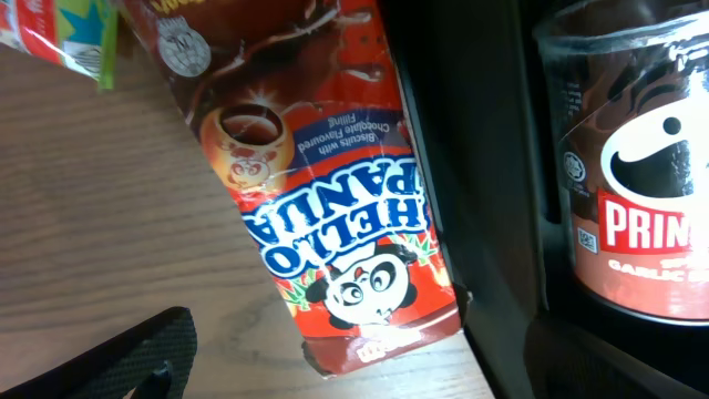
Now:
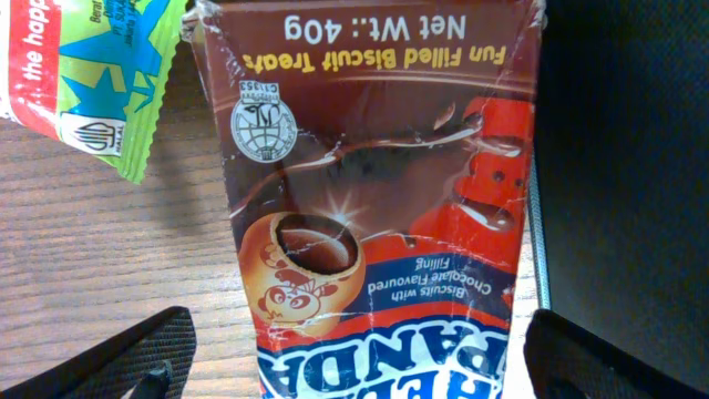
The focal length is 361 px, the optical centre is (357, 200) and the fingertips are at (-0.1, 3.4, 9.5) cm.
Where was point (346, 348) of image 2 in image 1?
[299, 196]
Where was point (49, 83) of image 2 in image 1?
[49, 16]
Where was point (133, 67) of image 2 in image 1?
out of view
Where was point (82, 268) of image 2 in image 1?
[87, 185]
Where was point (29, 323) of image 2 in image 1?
[46, 235]
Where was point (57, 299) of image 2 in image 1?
[68, 213]
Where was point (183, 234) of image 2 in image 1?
[169, 150]
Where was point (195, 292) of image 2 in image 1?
[185, 199]
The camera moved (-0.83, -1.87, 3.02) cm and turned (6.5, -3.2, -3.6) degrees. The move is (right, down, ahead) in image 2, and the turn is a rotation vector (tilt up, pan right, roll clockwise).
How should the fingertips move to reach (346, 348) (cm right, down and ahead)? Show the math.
Match in image 1: (299, 196)
Lens distortion: small
With the camera's turn undone = (299, 196) rotated by (-6.5, 3.2, 3.6) degrees = (318, 234)
Parallax in y = 234 - 348 = -114 px
Pixels from centre = 234 - 200 = 34 px
Depth = (focal length · move down - pixels from centre · move ahead) / parallax = (361 · (-1.87) - 34 · 3.02) / (-114) = (-675.07 - 102.68) / (-114) = -777.75 / (-114) = 6.8 cm
Right of the camera = (x - centre x) · depth / focal length = (346 - 357) · 6.8 / 361 = -0.2 cm
Down from the camera = (y - centre y) · depth / focal length = (348 - 200) · 6.8 / 361 = 2.8 cm
From the fingertips = (right, down, depth) - fingertips = (-0.2, 2.8, 6.8) - (-0.1, 3.4, 9.5) = (-0.1, -0.6, -2.7) cm
If I closed now, would that point be between the fingertips? maybe
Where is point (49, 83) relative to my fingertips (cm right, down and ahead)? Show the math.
Match in image 1: (49, 16)
Lens distortion: small
With the camera's turn undone = (49, 16) rotated by (-6.5, 3.2, 3.6) degrees = (106, 55)
Parallax in x = 106 - 49 = 57 px
Pixels from centre = 106 - 357 = -251 px
Depth = (focal length · move right - pixels from centre · move ahead) / parallax = (361 · (-0.83) - (-251) · 3.02) / 57 = (-299.63 - (-758.02)) / 57 = 458.39 / 57 = 8.0 cm
Right of the camera = (x - centre x) · depth / focal length = (49 - 357) · 8.0 / 361 = -6.8 cm
Down from the camera = (y - centre y) · depth / focal length = (83 - 200) · 8.0 / 361 = -2.6 cm
From the fingertips = (right, down, depth) - fingertips = (-6.8, -2.6, 8.0) - (-0.1, 3.4, 9.5) = (-6.7, -6.0, -1.5) cm
If I closed now, would that point be between the fingertips? no
